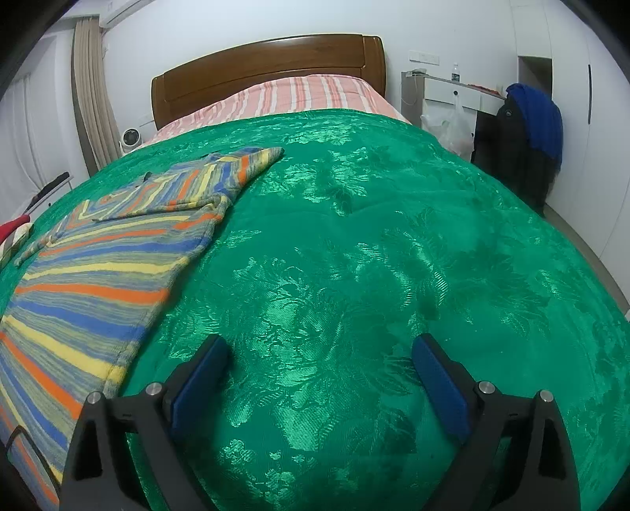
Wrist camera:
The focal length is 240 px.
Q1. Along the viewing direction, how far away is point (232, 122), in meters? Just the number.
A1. 0.810

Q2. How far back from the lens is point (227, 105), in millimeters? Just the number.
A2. 1197

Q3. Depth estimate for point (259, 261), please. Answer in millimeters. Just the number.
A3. 144

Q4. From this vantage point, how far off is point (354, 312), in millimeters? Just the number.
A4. 112

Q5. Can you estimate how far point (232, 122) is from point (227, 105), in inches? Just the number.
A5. 24.5

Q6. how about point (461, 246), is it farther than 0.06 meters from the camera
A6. yes

